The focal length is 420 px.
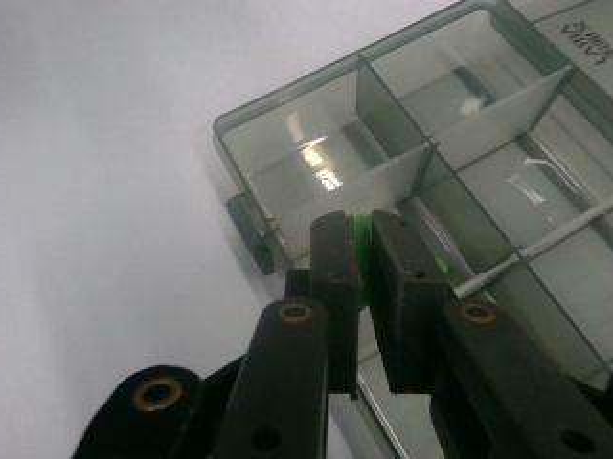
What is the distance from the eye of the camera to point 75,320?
0.176 meters

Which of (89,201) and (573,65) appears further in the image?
(89,201)

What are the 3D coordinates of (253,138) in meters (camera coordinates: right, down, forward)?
(-0.021, -0.037, 0.170)

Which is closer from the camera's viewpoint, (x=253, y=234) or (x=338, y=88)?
(x=253, y=234)

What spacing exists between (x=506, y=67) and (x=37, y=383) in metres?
0.252

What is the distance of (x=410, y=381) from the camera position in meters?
0.075

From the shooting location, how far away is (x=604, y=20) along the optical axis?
0.669 ft

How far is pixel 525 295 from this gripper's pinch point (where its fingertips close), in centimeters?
6.4

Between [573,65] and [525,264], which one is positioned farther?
[573,65]

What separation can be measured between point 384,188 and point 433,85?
0.078 metres

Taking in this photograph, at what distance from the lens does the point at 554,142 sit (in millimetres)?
183

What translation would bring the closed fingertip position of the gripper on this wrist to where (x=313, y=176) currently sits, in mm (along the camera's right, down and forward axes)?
(-9, -30, 77)

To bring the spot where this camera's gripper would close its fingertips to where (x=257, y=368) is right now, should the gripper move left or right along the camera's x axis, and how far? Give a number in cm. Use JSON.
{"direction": "left", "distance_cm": 1.9}

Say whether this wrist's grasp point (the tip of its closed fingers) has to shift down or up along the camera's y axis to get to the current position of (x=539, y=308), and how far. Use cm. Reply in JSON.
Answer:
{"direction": "down", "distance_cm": 1.9}

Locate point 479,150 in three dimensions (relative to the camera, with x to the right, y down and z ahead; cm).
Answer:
(7.4, -3.4, 17.6)

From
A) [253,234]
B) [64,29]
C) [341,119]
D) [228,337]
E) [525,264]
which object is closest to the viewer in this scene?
[525,264]

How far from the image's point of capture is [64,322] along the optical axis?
17.6 centimetres

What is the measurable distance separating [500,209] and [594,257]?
0.040 m

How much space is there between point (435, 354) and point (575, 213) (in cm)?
13.7

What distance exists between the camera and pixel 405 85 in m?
0.194

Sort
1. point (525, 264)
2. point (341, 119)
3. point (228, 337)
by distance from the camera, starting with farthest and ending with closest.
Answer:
point (341, 119)
point (228, 337)
point (525, 264)

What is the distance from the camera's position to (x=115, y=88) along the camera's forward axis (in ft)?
0.718

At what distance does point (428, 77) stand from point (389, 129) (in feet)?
0.162

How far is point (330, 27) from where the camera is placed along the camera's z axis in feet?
0.725

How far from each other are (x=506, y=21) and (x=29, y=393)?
244mm

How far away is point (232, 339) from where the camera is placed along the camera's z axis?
0.548 ft

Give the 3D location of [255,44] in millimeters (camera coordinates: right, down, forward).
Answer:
(-27, -98, 221)
